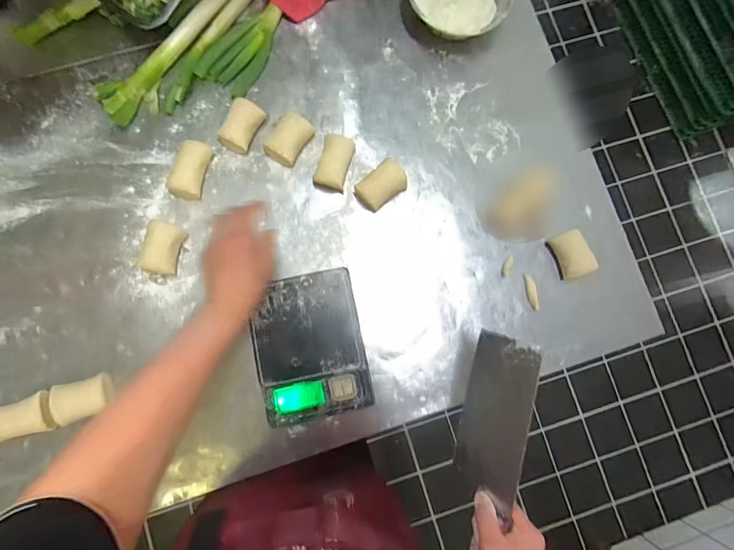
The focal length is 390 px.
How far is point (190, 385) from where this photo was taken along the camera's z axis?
380 mm

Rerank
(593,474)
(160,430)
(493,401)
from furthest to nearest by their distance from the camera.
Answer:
(593,474) > (493,401) > (160,430)

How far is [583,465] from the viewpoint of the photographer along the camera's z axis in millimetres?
1297

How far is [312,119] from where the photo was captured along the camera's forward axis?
621mm

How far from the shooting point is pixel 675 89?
4.332 ft

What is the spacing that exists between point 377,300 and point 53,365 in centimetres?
47.8

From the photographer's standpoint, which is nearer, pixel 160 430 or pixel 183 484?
pixel 160 430

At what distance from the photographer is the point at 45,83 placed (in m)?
0.606

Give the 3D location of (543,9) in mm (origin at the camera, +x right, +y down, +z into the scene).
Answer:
(644, -971, 1417)

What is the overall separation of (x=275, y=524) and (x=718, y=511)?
4.891 feet

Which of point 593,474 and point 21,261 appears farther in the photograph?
point 593,474

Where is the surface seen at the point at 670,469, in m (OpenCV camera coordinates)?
(1.001, 0.643, 1.282)

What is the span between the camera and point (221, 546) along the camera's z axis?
428mm

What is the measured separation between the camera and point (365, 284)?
60.3 centimetres

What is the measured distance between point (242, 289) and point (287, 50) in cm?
42.8

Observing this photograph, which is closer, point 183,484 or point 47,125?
point 183,484

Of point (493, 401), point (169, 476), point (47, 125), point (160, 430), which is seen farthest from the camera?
point (47, 125)

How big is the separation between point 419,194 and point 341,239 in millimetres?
141

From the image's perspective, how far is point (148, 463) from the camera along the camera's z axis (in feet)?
1.078

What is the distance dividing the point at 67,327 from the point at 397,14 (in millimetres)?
710

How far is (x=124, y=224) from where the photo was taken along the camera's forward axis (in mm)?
585

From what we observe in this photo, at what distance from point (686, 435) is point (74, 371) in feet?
5.657

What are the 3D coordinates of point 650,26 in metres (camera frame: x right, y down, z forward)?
(0.965, -0.847, 1.322)
